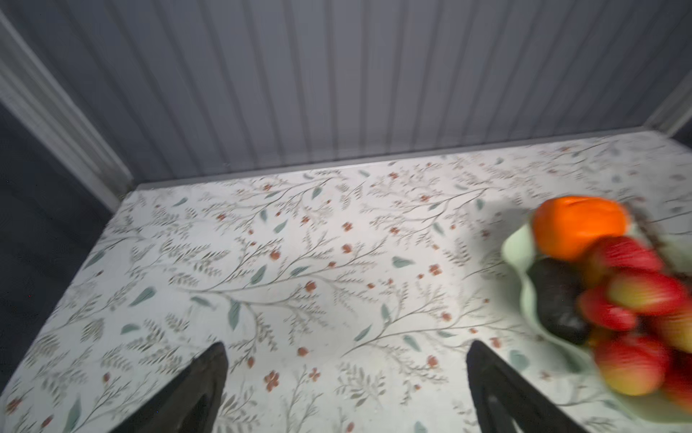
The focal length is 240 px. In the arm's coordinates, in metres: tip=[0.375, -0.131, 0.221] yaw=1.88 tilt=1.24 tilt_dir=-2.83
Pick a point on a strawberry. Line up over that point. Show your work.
Strawberry: at (606, 314)
Going straight down, the gripper lands at: (345, 425)
Error right in the picture ≈ 0.236 m
Error up in the picture ≈ 0.063 m
Picture right, in the arm's axes = (cos(yaw), sin(yaw)) = (cos(1.88), sin(1.88)) = (-0.304, 0.953)
Picture up, in the arm's axes = (-sin(yaw), cos(yaw)) = (-0.953, -0.304)
Move = error right × picture right + error up × picture up = 0.236 × (-0.304, 0.953) + 0.063 × (-0.953, -0.304) = (-0.132, 0.206) m
New position = tip + move = (0.375, -0.131) + (-0.132, 0.206) = (0.243, 0.075) m
Length of the move = √((-0.132)² + 0.206²) = 0.245 m
Lined up before moving (within 0.02 m)? 0.245 ≥ 0.02, so no
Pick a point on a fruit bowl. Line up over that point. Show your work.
Fruit bowl: at (522, 256)
Going straight down, the gripper lands at: (345, 425)
Error right in the picture ≈ 0.208 m
Error up in the picture ≈ 0.136 m
Picture right, in the arm's axes = (cos(yaw), sin(yaw)) = (cos(1.88), sin(1.88)) = (-0.304, 0.953)
Picture up, in the arm's axes = (-sin(yaw), cos(yaw)) = (-0.953, -0.304)
Move = error right × picture right + error up × picture up = 0.208 × (-0.304, 0.953) + 0.136 × (-0.953, -0.304) = (-0.193, 0.157) m
New position = tip + move = (0.375, -0.131) + (-0.193, 0.157) = (0.182, 0.026) m
Length of the move = √((-0.193)² + 0.157²) = 0.249 m
Lined up before moving (within 0.02 m)? 0.249 ≥ 0.02, so no
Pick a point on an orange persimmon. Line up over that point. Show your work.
Orange persimmon: at (573, 220)
Going straight down, the gripper lands at: (345, 425)
Error right in the picture ≈ 0.243 m
Error up in the picture ≈ 0.146 m
Picture right, in the arm's axes = (cos(yaw), sin(yaw)) = (cos(1.88), sin(1.88)) = (-0.304, 0.953)
Picture up, in the arm's axes = (-sin(yaw), cos(yaw)) = (-0.953, -0.304)
Move = error right × picture right + error up × picture up = 0.243 × (-0.304, 0.953) + 0.146 × (-0.953, -0.304) = (-0.213, 0.187) m
New position = tip + move = (0.375, -0.131) + (-0.213, 0.187) = (0.162, 0.056) m
Length of the move = √((-0.213)² + 0.187²) = 0.283 m
Lined up before moving (within 0.02 m)? 0.283 ≥ 0.02, so no
